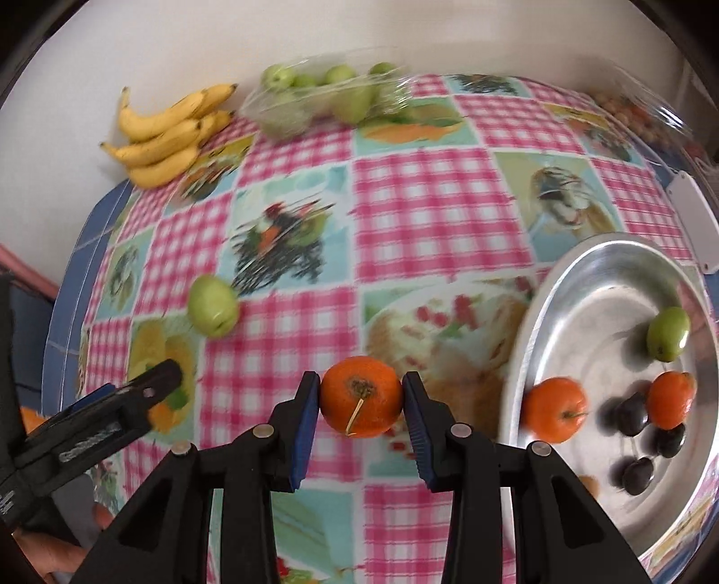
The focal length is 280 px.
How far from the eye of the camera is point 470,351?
0.150m

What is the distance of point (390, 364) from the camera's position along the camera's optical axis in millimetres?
158

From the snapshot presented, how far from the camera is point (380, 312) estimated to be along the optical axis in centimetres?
17.0

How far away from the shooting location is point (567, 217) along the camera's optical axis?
0.536 feet

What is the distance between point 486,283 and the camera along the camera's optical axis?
6.36 inches

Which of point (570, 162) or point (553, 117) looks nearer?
point (570, 162)

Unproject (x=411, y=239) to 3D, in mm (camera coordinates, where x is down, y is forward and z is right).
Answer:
(-48, 184, 37)

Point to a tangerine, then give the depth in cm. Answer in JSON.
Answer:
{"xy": [360, 395], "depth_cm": 10.3}

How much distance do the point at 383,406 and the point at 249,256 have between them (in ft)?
0.547

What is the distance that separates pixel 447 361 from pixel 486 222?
4.09 inches

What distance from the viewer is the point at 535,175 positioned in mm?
181

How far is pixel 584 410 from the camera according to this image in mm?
99

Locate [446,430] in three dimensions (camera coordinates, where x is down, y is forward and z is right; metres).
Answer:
(0.039, 0.079, 0.028)

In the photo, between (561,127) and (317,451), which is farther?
(561,127)

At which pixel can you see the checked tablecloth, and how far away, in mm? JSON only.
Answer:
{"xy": [431, 215], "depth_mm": 186}

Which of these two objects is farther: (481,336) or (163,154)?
(163,154)

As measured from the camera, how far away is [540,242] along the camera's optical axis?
0.162 meters

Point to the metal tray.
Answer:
(597, 256)

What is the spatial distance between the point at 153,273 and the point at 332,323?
0.726ft

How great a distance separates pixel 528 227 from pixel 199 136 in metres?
0.396
